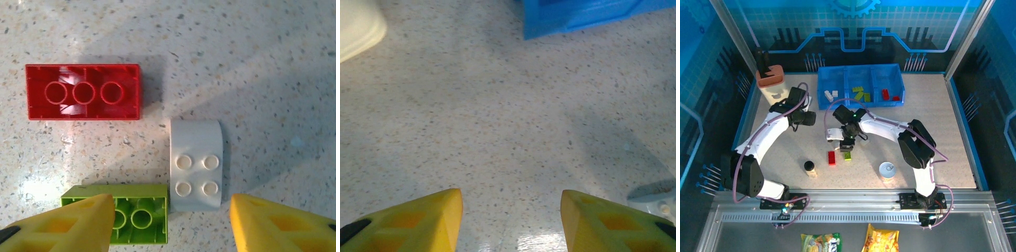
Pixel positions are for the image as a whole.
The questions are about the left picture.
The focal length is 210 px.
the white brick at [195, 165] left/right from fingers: Right 0.015 m.
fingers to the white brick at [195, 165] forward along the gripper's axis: 0.032 m.
